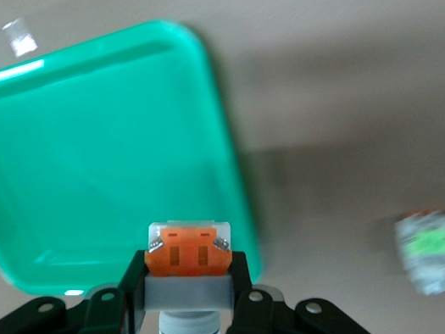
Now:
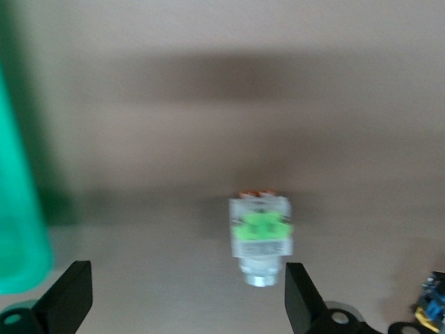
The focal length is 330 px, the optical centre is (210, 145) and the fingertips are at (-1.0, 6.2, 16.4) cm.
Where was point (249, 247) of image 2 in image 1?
[425, 257]
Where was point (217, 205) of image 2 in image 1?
[386, 223]
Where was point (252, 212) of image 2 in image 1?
[425, 229]
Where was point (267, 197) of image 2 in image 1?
[435, 215]
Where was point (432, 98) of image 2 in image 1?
out of view
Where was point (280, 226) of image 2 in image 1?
out of view
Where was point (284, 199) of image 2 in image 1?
out of view
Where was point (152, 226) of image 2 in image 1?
[330, 241]
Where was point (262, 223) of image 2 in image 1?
[436, 237]
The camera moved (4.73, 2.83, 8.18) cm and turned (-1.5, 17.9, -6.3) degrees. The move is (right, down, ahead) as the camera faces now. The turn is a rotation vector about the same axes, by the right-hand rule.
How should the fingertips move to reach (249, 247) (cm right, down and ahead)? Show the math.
Same point in image 1: (425, 257)
Lens distortion: small
Without the rotation = (425, 257) rotated by (1.5, -17.9, 6.3) degrees = (288, 248)
Disparity in x = 288 − 249 = 39 px
Pixels from centre = 288 − 210 = 78 px
Depth = (focal length × move right − pixels from centre × move ahead) ÷ disparity = (330 × 4.73 − 78 × 8.18) ÷ 39 = (1560.9 − 638.04) ÷ 39 = 922.86 ÷ 39 = 23.7 cm
Right of the camera = (x − centre x) × depth ÷ focal length = (249 − 210) × 23.7 ÷ 330 = 2.8 cm
Down from the camera = (y − centre y) × depth ÷ focal length = (247 − 145) × 23.7 ÷ 330 = 7.3 cm
From the fingertips = (right, down, depth) − fingertips = (2.8, 7.3, 23.7) − (-1.0, 6.2, 16.4) = (3.8, 1.1, 7.3) cm
If I closed now, would that point be between the fingertips? no
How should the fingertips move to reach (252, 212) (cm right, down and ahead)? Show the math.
Same point in image 1: (425, 229)
Lens distortion: small, but the shift is too small to rely on once the turn is undone
Depth by eye ≈ 22.8 cm
Right of the camera = (x − centre x) × depth ÷ focal length = (252 − 210) × 22.8 ÷ 330 = 2.9 cm
Down from the camera = (y − centre y) × depth ÷ focal length = (212 − 145) × 22.8 ÷ 330 = 4.6 cm
From the fingertips = (right, down, depth) − fingertips = (2.9, 4.6, 22.8) − (-1.0, 6.2, 16.4) = (3.9, -1.6, 6.4) cm
If I closed now, would that point be between the fingertips? no
